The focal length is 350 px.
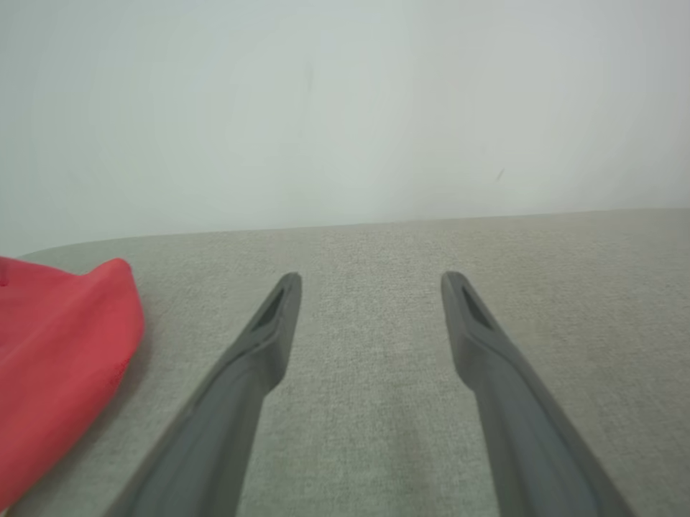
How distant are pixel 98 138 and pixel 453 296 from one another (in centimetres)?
54.8

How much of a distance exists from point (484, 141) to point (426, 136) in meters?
0.086

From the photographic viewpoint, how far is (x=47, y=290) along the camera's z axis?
0.236 meters

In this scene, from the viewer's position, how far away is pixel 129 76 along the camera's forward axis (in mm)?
445

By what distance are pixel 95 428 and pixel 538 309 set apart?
0.841ft

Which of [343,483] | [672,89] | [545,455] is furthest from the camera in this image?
[672,89]

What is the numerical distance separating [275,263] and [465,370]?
0.748 feet

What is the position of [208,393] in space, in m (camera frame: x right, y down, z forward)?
(-0.027, 0.027, 0.069)

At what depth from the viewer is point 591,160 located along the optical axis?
20.06 inches

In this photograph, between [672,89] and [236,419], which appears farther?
[672,89]

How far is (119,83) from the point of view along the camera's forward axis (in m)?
0.448

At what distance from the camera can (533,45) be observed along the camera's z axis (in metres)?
0.438

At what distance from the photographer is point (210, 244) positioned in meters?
0.341

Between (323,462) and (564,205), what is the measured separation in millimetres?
567

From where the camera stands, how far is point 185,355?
0.672ft

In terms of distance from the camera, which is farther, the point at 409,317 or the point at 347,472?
the point at 409,317

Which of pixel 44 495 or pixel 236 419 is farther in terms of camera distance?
pixel 44 495

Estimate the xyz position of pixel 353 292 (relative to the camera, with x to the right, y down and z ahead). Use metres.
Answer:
(0.007, 0.024, 0.246)

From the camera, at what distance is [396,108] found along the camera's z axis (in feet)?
1.546

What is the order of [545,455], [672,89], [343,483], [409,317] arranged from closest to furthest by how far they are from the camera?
[545,455]
[343,483]
[409,317]
[672,89]

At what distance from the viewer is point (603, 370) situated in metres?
0.174

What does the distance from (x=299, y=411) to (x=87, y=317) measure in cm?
12.6

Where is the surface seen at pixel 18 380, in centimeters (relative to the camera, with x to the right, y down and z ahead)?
(-14.1, 5.3, 15.0)
